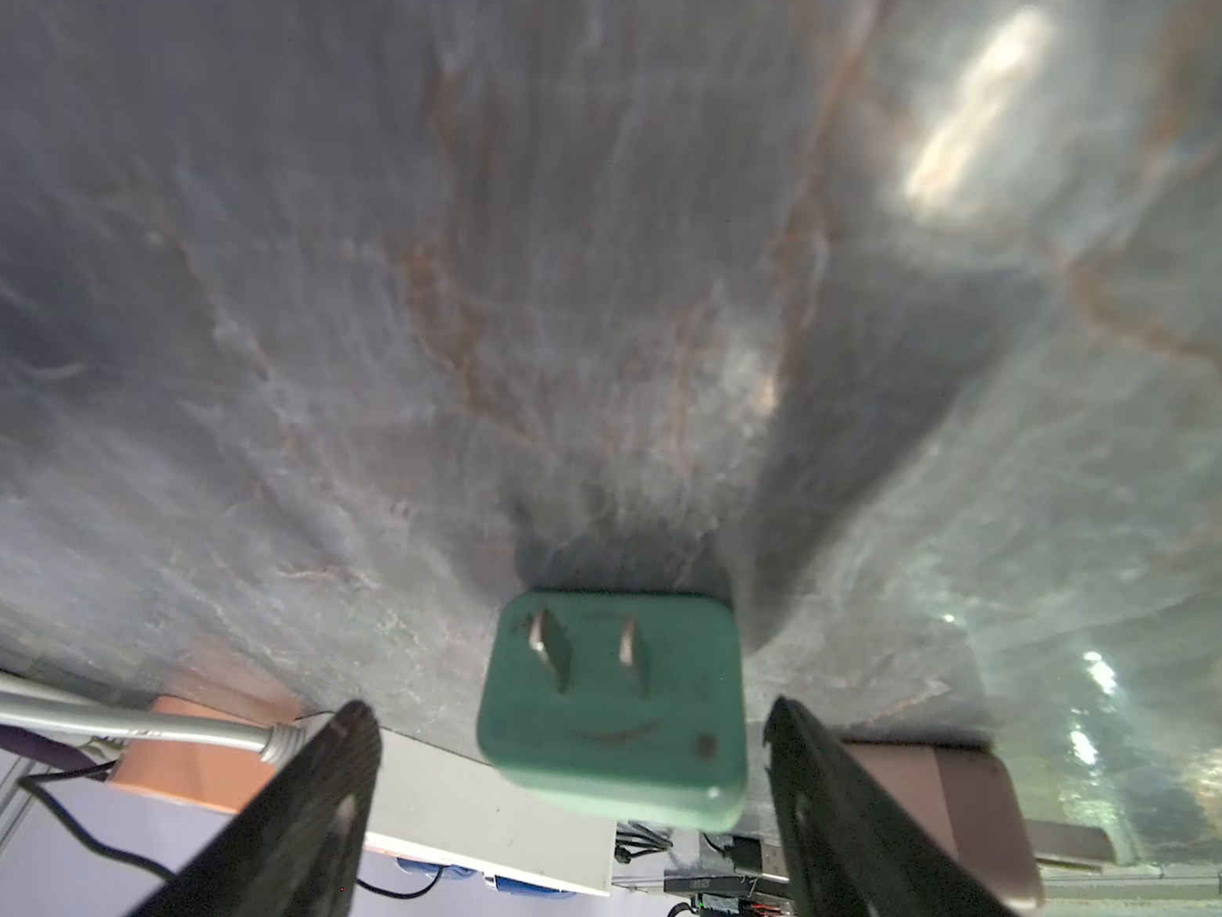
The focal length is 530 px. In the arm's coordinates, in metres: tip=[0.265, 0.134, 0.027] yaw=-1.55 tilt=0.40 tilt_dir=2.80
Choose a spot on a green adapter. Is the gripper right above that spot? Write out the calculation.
Green adapter: pixel (612, 707)
Spot straight below the gripper: (583, 629)
Error right in the picture: about 0.006 m
Error up in the picture: about 0.019 m, after correcting for the viewing angle (in raw pixels, the point is below the landing spot)
Picture right, in the arm's axes = (cos(yaw), sin(yaw)) = (cos(-1.55), sin(-1.55)) = (0.021, -1.000)
Picture up, in the arm's axes = (-sin(yaw), cos(yaw)) = (1.000, 0.021)
Move = error right * picture right + error up * picture up = 0.006 * (0.021, -1.000) + 0.019 * (1.000, 0.021) = (0.019, -0.006) m
New position = tip + move = (0.265, 0.134) + (0.019, -0.006) = (0.284, 0.128) m
Distance to move = sqrt(0.019^2 + (-0.006)^2) = 0.01992 m
Lined up (within 0.02 m)? 0.01992 < 0.02, so yes
